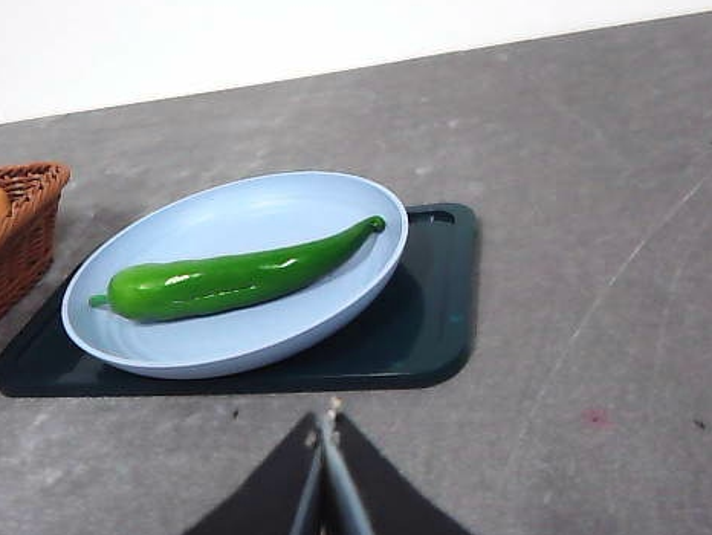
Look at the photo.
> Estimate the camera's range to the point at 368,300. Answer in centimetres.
about 33.7 centimetres
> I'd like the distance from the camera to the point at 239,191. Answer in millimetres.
about 464 millimetres
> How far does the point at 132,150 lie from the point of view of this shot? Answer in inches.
about 26.3 inches
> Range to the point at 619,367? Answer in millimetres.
about 299 millimetres
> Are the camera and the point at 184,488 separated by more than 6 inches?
yes
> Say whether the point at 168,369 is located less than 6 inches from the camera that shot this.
no
